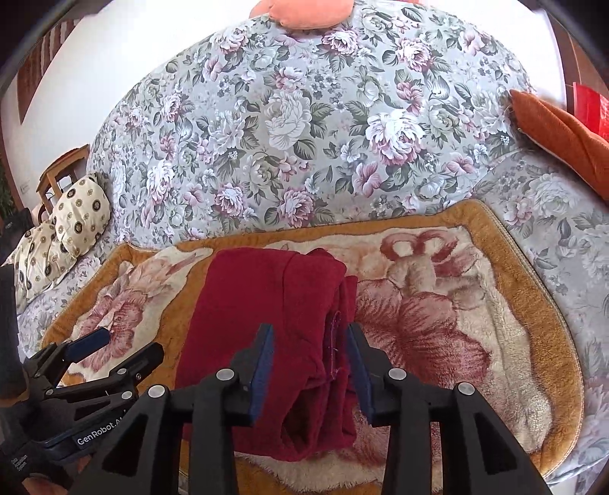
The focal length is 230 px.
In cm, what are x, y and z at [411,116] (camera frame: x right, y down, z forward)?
(21.1, -30.9, 36.3)

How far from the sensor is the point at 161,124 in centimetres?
45.7

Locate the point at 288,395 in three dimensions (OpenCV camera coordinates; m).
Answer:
(-0.013, 0.088, 0.149)

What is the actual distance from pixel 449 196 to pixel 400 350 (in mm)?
343

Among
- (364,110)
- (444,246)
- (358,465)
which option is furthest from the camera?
(364,110)

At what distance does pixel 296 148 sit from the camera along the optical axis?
1.433ft

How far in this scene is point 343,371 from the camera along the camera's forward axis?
18.3cm

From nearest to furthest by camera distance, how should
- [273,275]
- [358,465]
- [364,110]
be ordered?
1. [358,465]
2. [273,275]
3. [364,110]

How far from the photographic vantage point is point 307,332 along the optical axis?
0.650ft

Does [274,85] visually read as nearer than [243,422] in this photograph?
No

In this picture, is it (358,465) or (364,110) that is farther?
(364,110)

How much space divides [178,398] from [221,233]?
520mm

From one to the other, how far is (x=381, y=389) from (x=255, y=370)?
0.159 ft

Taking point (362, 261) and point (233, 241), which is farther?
point (233, 241)

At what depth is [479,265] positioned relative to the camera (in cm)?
27.0

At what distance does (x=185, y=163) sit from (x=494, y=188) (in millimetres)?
704

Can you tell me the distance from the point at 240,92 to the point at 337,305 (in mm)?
508

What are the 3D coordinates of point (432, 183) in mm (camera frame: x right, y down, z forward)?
(250, -173, 396)

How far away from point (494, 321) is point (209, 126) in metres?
0.665

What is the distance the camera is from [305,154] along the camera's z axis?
436mm

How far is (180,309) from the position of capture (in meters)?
0.363

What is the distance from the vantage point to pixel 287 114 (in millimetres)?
419

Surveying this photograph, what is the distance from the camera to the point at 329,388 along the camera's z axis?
17.1 cm
